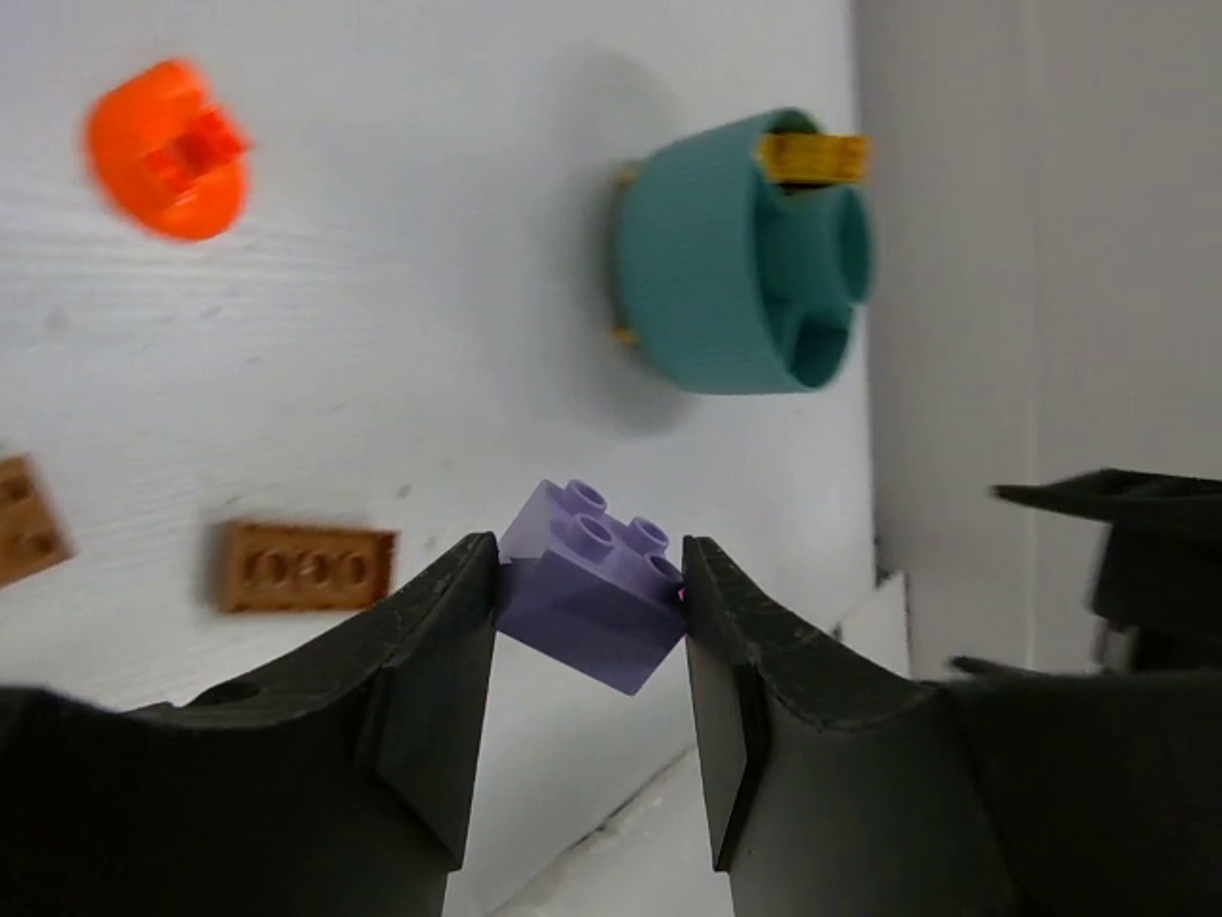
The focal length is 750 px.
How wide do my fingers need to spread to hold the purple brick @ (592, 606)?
4.1 cm.
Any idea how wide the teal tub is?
14.6 cm.
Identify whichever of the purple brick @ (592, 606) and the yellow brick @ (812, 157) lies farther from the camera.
The yellow brick.
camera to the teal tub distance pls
35.0 cm.
